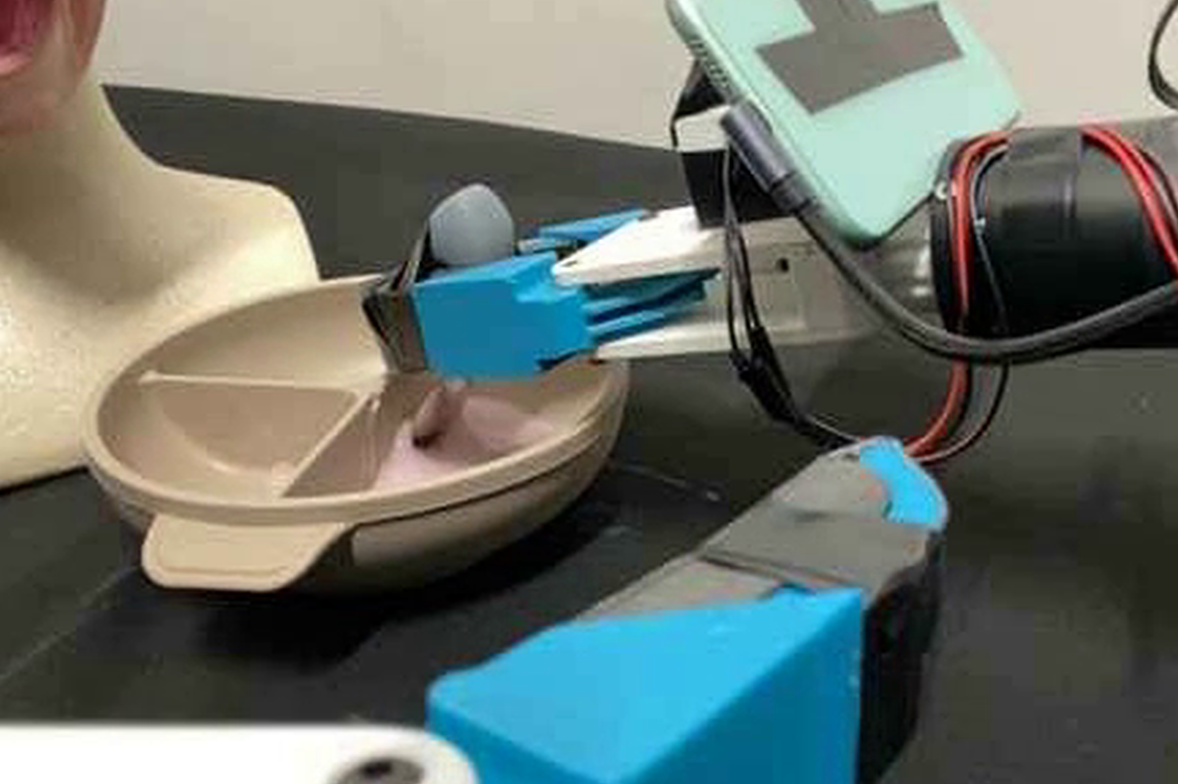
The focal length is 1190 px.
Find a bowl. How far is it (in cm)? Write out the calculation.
Pixel: (161, 491)
Edge pixels: (88, 435), (616, 435)
Apparent span = 616 - 88 = 528 px
Physical span ≈ 15.9 cm
Depth = focal length × physical span / apparent span = 1190 × 15.9 / 528 = 35.8 cm
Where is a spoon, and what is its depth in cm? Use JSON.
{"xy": [463, 221], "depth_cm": 36.6}
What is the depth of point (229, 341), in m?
0.430
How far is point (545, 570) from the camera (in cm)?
38.7
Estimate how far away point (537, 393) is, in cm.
43.2
